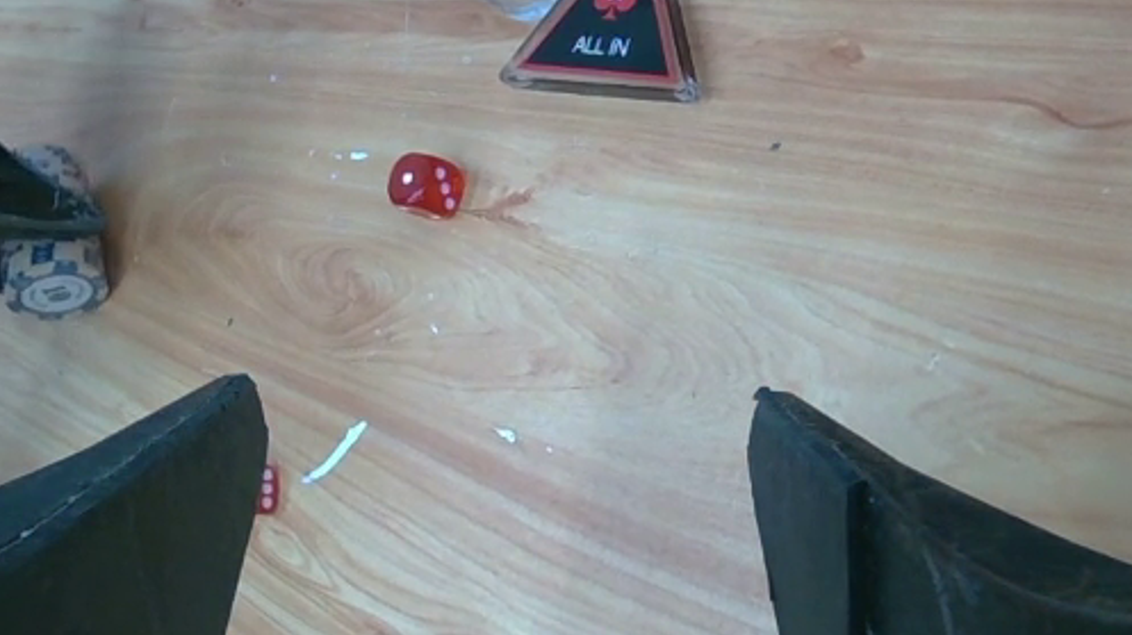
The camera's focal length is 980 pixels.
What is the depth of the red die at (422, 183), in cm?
31.4
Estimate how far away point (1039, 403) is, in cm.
20.8
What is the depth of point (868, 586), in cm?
9.2
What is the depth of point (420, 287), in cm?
32.1
